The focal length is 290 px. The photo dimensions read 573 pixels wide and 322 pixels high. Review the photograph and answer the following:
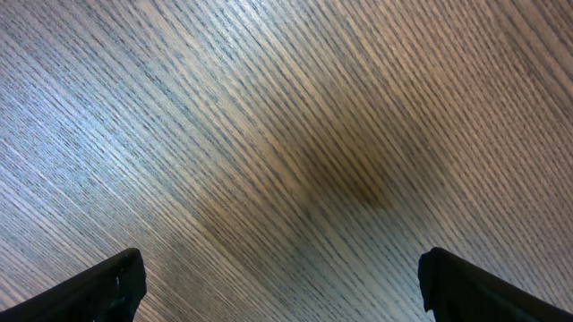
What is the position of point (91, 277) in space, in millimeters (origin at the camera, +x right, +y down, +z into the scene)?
(-49, 29, 71)

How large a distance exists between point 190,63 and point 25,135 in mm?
74

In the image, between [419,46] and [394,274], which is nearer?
[419,46]

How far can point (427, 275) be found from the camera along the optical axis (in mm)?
95

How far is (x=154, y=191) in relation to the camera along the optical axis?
118 millimetres

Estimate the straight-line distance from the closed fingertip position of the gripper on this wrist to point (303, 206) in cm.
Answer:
2.9

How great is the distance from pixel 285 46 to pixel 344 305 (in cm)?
11.1

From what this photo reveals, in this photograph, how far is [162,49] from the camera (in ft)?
0.347

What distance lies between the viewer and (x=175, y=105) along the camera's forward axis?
0.110 meters

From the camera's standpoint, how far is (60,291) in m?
0.064

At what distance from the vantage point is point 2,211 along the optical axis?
12.2 cm

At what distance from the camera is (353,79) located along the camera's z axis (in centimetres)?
10.7

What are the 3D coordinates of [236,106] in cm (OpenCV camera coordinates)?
(-1.9, -2.1, 11.0)

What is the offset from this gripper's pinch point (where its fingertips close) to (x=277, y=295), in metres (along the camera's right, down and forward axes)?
(-0.004, 0.025, 0.032)

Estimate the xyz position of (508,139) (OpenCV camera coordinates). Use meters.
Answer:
(0.085, -0.008, 0.111)

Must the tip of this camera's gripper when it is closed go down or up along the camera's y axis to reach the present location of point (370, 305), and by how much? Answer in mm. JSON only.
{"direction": "down", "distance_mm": 30}

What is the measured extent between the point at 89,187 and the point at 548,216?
0.188 meters

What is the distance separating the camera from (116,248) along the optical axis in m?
0.124

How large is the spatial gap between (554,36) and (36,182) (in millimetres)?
206

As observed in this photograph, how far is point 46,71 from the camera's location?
4.28 inches

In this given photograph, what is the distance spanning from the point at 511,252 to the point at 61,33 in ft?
0.648

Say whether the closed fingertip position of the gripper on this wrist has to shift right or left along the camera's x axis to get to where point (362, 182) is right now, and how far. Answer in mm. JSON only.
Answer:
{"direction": "right", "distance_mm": 30}

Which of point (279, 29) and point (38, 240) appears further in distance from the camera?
point (38, 240)
